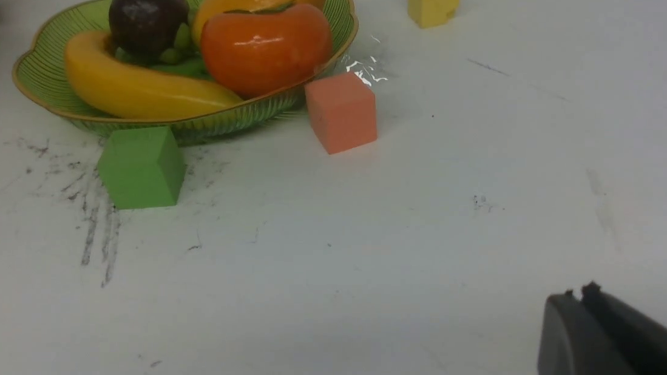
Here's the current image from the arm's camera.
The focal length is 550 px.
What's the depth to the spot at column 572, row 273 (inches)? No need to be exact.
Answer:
Roughly 10 inches.
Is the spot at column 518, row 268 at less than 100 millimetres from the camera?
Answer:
No.
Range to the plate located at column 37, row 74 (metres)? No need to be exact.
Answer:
Roughly 0.41 metres.
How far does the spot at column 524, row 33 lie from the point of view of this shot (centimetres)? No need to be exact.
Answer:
Roughly 45 centimetres.
